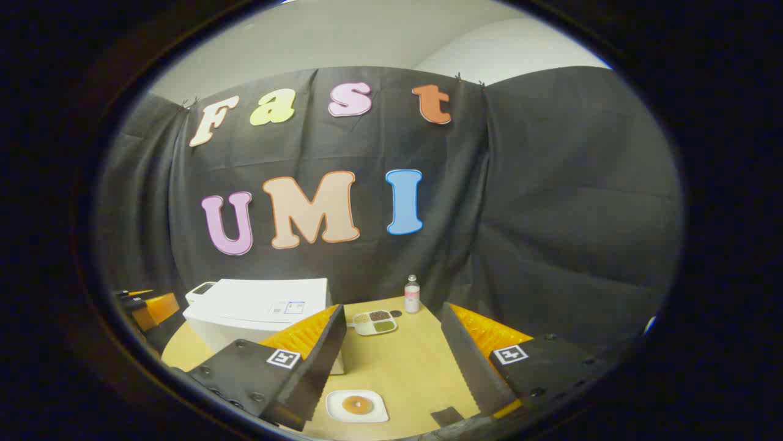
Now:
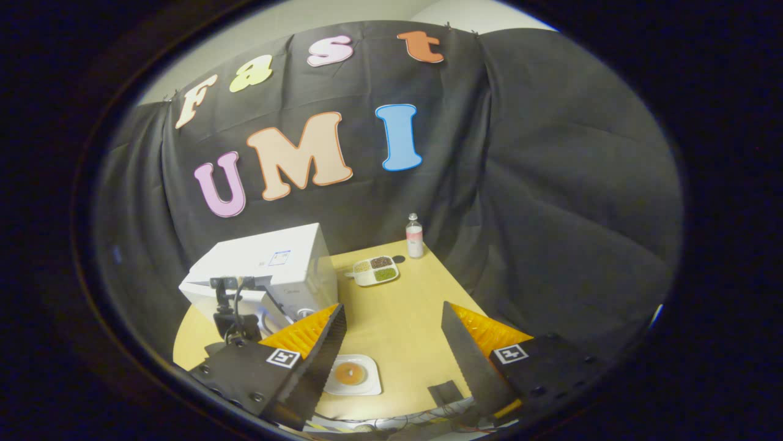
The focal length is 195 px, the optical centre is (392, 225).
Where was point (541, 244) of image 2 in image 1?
[528, 297]
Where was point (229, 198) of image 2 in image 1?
[235, 237]
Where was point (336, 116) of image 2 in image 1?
[350, 177]
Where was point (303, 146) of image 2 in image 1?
[317, 202]
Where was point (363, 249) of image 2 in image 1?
[363, 302]
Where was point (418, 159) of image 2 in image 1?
[419, 224]
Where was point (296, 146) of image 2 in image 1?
[310, 200]
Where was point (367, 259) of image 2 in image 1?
[366, 312]
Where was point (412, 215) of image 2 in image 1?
[411, 277]
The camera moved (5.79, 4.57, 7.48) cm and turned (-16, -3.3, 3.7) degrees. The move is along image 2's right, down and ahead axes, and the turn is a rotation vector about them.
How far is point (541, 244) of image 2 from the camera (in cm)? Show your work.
Match in image 1: (528, 297)
Lens distortion: too large to triangulate
Depth by eye: about 61.2 cm
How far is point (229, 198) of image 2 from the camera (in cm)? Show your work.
Match in image 1: (235, 237)
Lens distortion: too large to triangulate
Depth by eye: about 60.0 cm
